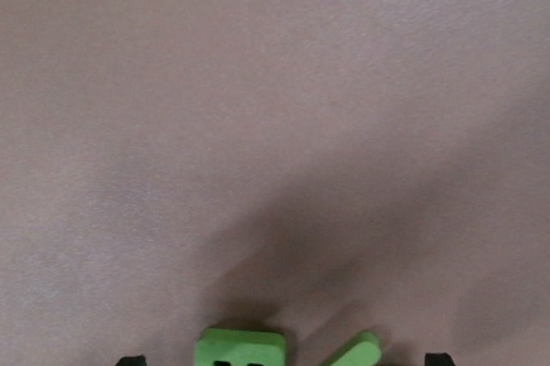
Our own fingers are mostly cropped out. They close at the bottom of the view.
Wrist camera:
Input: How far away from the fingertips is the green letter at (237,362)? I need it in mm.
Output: 18 mm
